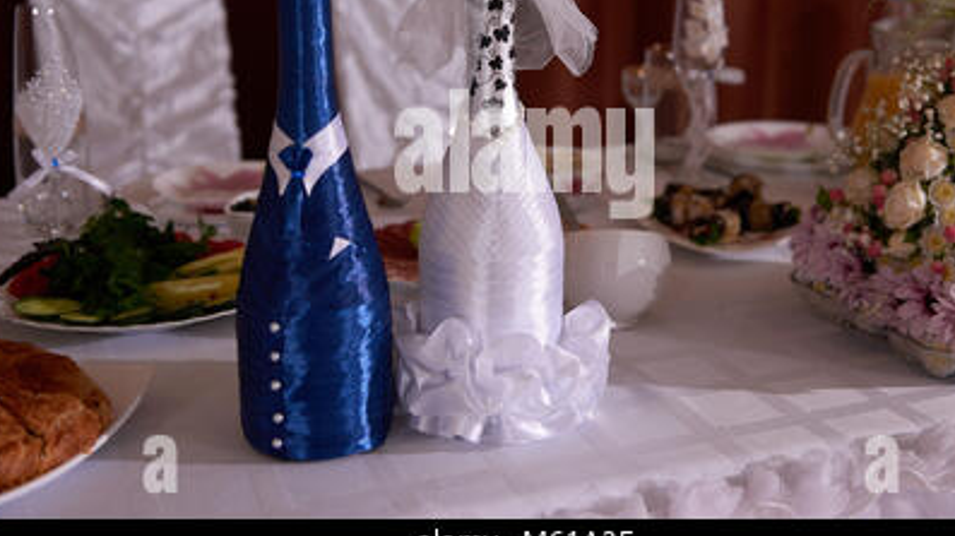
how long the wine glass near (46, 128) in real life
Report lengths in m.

0.225 metres

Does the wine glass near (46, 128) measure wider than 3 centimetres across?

Yes

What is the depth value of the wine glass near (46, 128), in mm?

1730 millimetres

